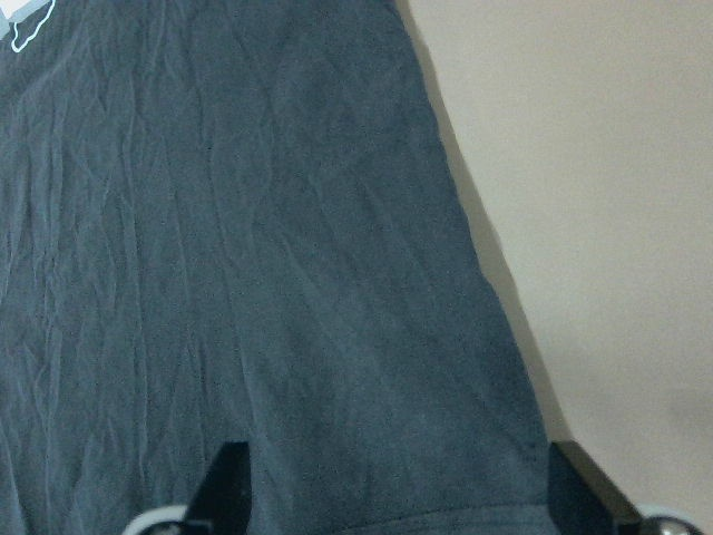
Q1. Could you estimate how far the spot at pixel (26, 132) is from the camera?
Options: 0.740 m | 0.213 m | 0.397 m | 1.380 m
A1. 0.397 m

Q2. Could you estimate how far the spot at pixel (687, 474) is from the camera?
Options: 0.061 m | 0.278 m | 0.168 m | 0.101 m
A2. 0.168 m

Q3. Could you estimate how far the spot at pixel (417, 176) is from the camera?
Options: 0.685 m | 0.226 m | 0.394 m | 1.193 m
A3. 0.226 m

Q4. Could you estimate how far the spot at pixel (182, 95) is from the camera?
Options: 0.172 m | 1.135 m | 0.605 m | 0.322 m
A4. 0.322 m

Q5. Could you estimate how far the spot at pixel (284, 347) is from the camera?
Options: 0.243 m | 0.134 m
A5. 0.243 m

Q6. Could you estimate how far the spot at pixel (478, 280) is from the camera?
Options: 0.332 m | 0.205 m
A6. 0.205 m

